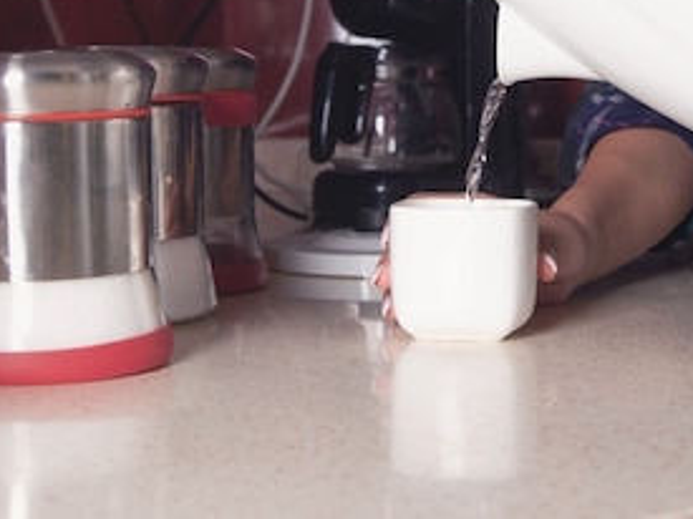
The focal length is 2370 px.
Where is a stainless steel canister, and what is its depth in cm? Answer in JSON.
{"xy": [177, 185], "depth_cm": 133.9}
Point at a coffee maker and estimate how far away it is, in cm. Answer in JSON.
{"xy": [401, 74], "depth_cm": 172.0}
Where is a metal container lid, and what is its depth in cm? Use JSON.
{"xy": [36, 84], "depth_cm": 116.7}
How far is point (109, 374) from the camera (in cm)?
118.6
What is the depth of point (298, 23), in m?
2.162
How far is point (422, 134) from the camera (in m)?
1.733
